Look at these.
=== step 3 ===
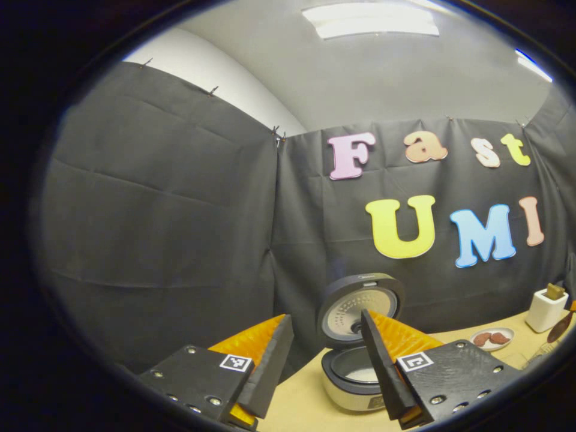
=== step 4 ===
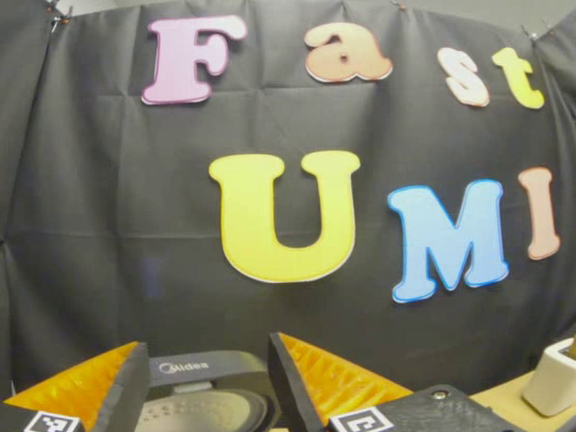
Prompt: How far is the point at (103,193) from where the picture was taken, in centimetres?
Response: 68.5 cm

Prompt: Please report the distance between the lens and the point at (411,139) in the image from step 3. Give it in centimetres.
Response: 88.7 cm

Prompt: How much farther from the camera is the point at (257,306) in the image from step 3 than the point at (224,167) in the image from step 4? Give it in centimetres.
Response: 13.0 cm

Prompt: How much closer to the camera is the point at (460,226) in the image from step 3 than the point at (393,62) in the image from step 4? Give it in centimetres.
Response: 25.1 cm

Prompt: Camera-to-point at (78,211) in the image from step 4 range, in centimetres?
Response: 65.6 cm

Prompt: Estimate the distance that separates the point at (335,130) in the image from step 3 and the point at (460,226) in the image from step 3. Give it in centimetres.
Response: 104.6 cm

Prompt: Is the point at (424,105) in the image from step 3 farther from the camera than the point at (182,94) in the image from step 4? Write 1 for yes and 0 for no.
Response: 1

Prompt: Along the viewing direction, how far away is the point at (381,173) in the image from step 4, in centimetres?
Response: 79.4 cm

